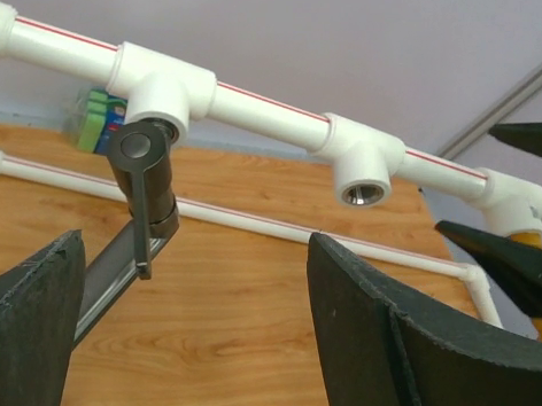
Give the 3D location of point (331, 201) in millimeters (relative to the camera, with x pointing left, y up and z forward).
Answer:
(-106, 4, 942)

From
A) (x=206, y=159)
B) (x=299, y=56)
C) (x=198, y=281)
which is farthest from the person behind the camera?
(x=206, y=159)

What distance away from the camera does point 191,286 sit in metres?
0.686

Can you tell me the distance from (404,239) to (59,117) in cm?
66.5

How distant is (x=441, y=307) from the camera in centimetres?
9.9

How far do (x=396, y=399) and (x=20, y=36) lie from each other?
26.8 cm

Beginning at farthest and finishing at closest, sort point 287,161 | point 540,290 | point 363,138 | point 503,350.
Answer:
point 287,161 > point 363,138 > point 540,290 > point 503,350

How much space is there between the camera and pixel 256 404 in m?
0.642

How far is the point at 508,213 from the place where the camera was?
1.350 feet

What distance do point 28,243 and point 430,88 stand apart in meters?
0.728

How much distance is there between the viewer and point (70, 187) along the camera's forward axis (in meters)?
0.662

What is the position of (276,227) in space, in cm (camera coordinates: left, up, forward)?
(-0.5, -3.9, 81.2)

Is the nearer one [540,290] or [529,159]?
[540,290]

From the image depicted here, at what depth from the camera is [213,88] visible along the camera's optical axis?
30.8 centimetres

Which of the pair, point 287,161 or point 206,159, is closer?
point 206,159

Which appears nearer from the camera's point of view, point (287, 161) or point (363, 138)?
point (363, 138)

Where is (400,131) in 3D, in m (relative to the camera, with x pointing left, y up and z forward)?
(-0.251, 0.143, 1.024)

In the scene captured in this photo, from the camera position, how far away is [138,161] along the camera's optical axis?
0.224m

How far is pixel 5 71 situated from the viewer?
63.4cm

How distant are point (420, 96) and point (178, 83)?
0.737 m

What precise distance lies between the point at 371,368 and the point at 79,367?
53.3cm

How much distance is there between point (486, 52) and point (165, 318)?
691 mm

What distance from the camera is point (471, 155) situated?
109.1 cm
